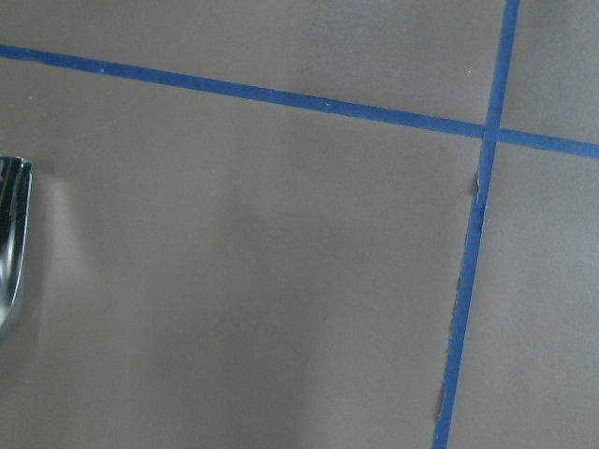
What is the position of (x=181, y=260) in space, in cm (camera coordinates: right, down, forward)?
(-8.6, 2.7, 31.3)

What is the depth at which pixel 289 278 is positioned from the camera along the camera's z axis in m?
0.310

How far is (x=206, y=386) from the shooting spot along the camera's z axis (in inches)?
12.08

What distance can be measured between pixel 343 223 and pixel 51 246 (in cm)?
21.4

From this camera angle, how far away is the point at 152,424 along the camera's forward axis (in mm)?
306

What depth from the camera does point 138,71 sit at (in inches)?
12.69

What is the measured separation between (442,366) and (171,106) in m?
0.270

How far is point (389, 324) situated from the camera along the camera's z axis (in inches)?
12.03

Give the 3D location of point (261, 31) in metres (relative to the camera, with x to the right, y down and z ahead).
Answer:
(-0.029, -0.143, 0.322)

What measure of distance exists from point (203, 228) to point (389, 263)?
0.136 metres

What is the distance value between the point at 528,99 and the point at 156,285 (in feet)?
0.985

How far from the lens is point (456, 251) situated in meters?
0.307

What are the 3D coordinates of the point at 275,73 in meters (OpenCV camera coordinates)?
(-0.018, -0.111, 0.319)

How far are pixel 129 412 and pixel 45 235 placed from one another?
14.2cm

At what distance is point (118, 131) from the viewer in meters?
0.320

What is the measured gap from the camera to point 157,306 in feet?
1.021

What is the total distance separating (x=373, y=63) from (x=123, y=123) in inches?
7.49

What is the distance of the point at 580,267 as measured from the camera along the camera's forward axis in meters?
0.304
